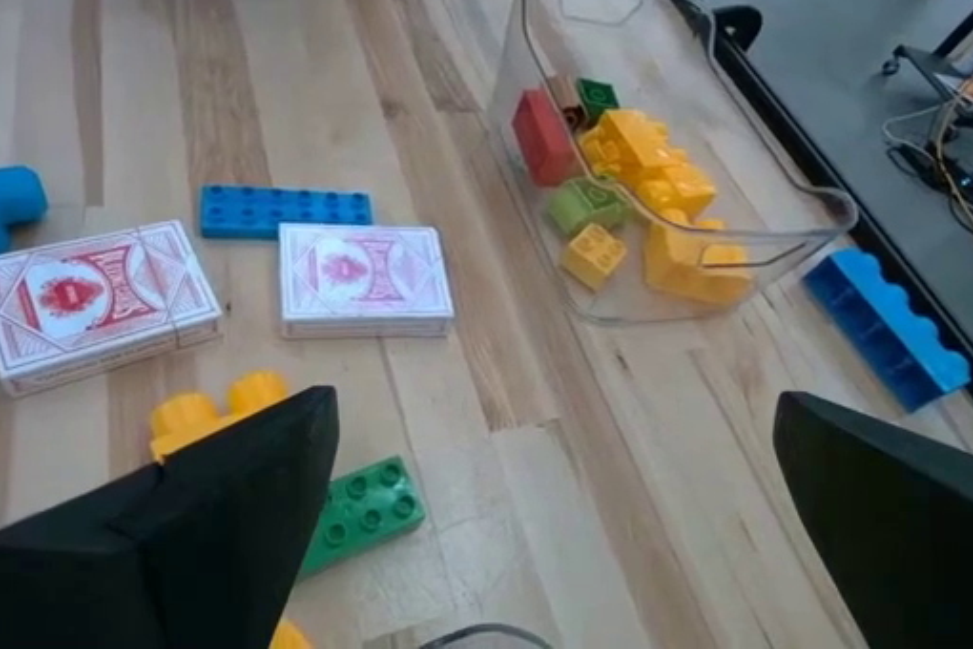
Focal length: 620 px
Q1. tool tip to the green brick @ <372, 512>, in tool frame
Answer in inches.
A1. 2.7 to the left; 5.0 down; 5.1 forward

Q2. how far forward along the approach axis is the blue block @ <924, 373> relative to the finger tips
Answer in inches. Digits only.
A2. 11.8

Q3. How far must the end effector move forward until its tips are level with the yellow brick @ <592, 254> (inches)? Digits only.
A3. 11.3

Q4. Is the large blue studded plastic brick @ <245, 210> within a radius of 18 inches around the gripper fingertips? Return a boolean.
A4. true

Q5. The blue block @ <924, 373> left of the gripper? Return a boolean.
A5. false

